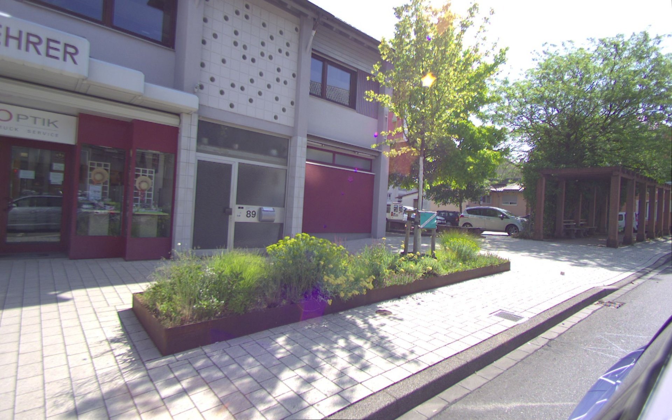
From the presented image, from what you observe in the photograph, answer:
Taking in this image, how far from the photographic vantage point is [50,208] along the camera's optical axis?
6236 millimetres

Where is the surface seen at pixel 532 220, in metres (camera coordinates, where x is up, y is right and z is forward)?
(-0.65, 9.29, 16.03)

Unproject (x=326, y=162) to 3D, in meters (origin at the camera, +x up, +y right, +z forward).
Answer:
(1.25, -0.15, 10.43)

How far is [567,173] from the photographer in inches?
586

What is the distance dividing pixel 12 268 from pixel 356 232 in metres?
8.17

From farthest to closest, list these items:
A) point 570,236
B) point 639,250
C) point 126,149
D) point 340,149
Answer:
point 570,236
point 639,250
point 340,149
point 126,149

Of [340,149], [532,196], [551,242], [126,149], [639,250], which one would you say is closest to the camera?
[126,149]

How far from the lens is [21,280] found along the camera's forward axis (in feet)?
16.0

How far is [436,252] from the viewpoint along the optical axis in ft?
23.4

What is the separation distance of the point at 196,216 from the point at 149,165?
1.36 meters

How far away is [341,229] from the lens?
1070cm

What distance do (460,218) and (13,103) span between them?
64.0 feet

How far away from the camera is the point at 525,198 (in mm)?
15325

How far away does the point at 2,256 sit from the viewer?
6.24 metres

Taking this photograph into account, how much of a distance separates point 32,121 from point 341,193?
7261mm

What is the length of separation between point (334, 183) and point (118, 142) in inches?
227

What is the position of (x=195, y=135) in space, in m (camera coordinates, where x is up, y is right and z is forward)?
(1.42, -2.85, 7.27)

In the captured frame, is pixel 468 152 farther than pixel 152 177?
Yes

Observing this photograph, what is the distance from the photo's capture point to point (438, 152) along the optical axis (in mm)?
15133

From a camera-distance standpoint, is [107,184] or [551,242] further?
[551,242]

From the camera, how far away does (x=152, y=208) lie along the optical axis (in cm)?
654

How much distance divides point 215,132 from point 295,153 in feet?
8.62

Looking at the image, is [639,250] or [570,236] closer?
[639,250]
